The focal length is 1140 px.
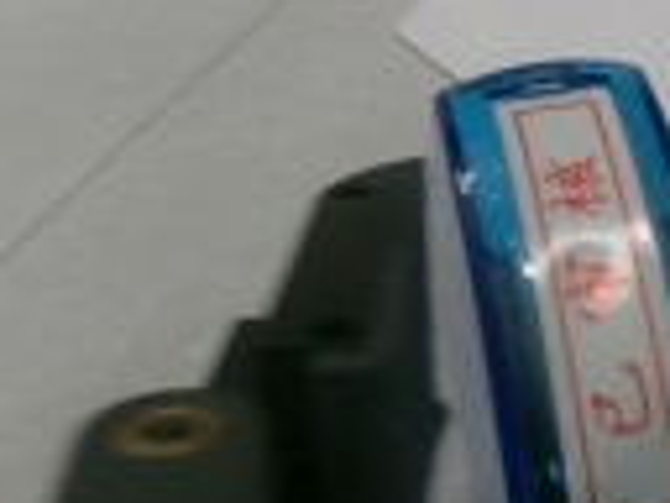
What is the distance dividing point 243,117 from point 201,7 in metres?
0.020

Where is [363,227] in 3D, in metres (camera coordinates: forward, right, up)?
(0.101, 0.003, 0.002)

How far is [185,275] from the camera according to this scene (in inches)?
6.20

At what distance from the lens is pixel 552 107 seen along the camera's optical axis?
0.098 meters

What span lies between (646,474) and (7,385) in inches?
3.77

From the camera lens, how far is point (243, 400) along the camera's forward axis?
0.082m

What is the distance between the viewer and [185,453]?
7.7 cm

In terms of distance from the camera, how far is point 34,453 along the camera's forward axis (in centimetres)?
15.0

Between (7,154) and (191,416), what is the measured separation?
0.097 m

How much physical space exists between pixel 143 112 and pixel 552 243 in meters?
0.091

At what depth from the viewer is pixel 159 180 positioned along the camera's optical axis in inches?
6.45

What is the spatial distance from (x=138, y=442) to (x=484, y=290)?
29 millimetres

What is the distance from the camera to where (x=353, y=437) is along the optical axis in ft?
0.266

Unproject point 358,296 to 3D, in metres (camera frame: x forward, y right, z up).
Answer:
(0.089, 0.002, -0.004)

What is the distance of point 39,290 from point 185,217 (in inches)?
0.84

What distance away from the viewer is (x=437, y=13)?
6.68 inches

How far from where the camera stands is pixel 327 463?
0.270 ft

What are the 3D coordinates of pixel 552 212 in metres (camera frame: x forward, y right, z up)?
(0.092, 0.018, 0.003)
